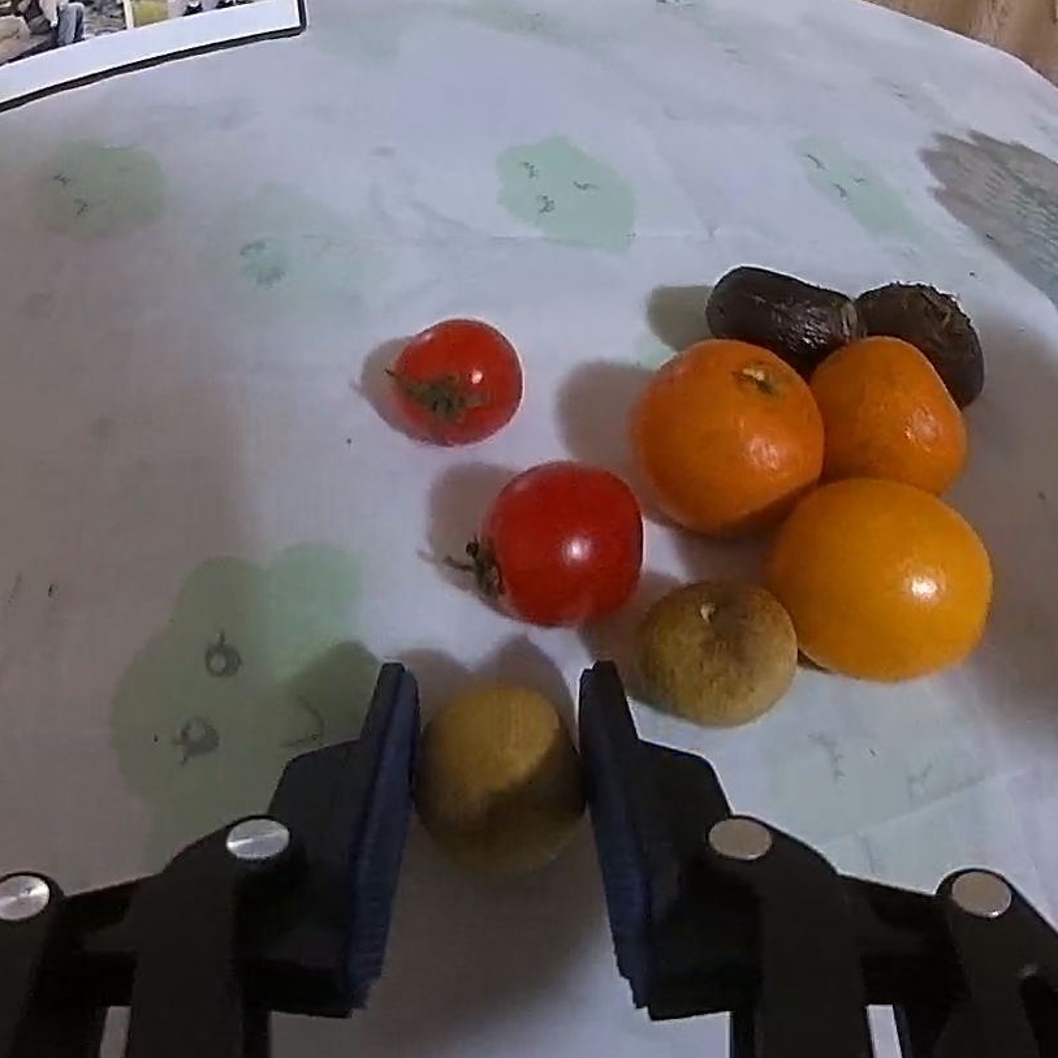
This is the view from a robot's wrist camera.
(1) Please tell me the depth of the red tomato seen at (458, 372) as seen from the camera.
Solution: 155 millimetres
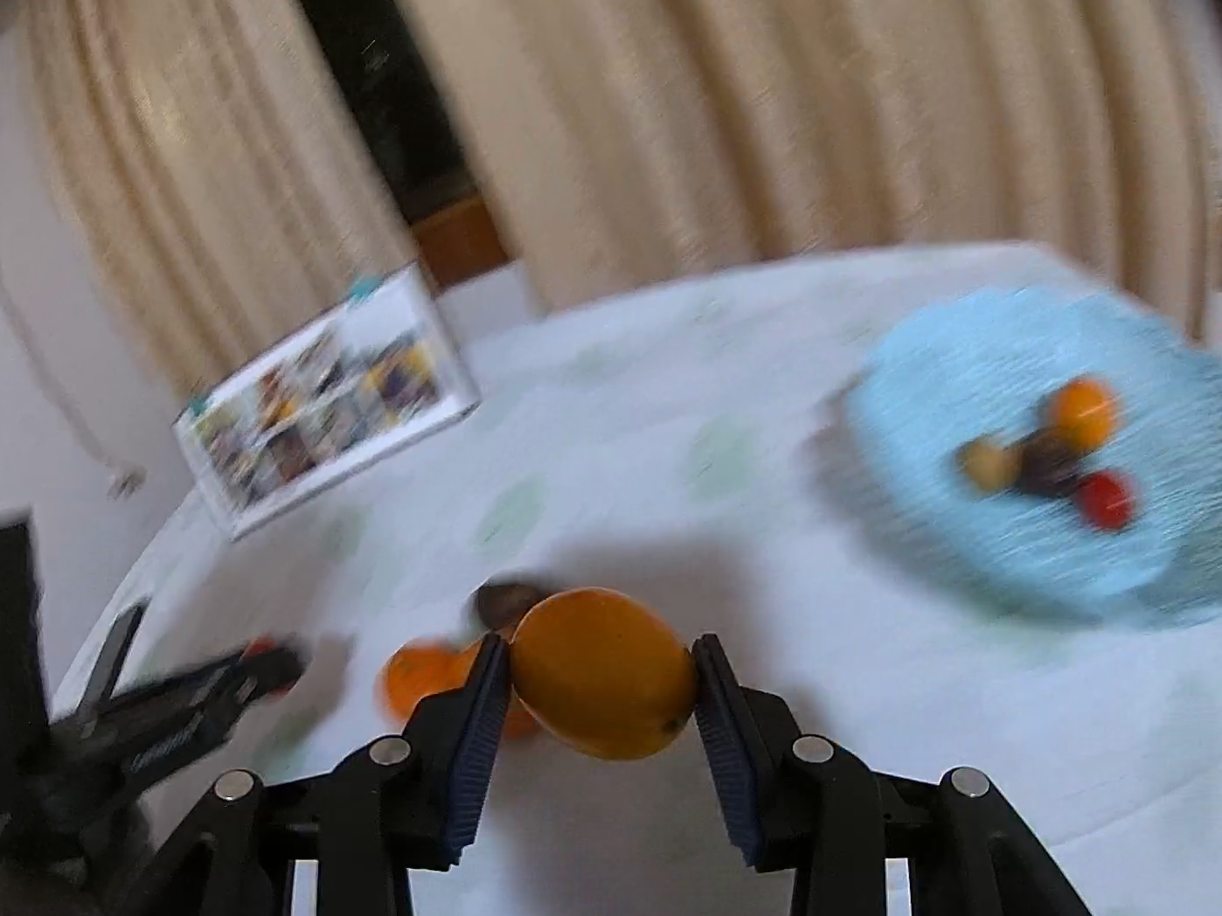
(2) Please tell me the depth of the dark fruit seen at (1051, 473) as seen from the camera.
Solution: 162 millimetres
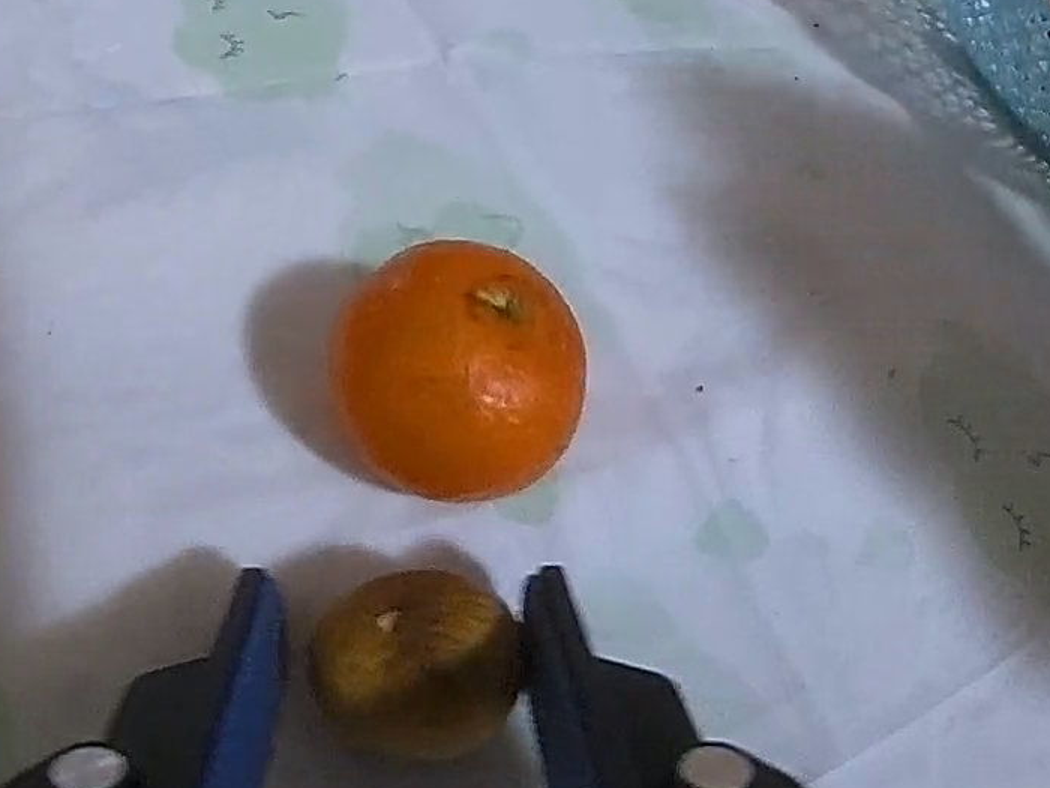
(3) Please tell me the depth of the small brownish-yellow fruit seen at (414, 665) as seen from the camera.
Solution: 106 millimetres
